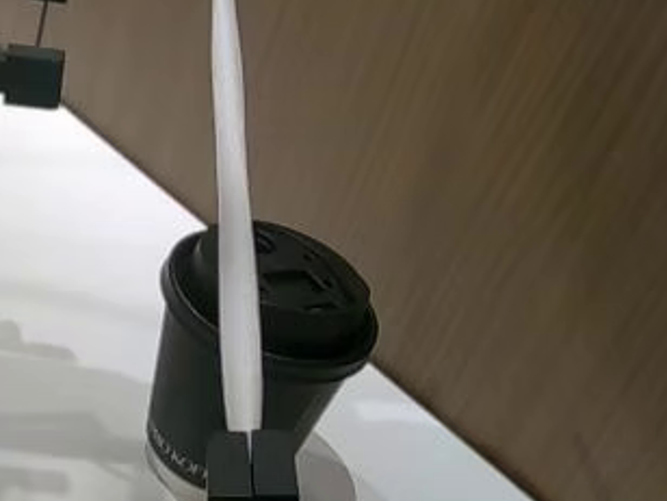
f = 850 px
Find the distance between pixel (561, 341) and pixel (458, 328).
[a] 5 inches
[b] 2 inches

[b] 2 inches

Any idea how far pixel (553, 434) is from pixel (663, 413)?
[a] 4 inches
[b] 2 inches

[b] 2 inches

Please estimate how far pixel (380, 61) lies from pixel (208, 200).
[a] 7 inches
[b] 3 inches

[a] 7 inches

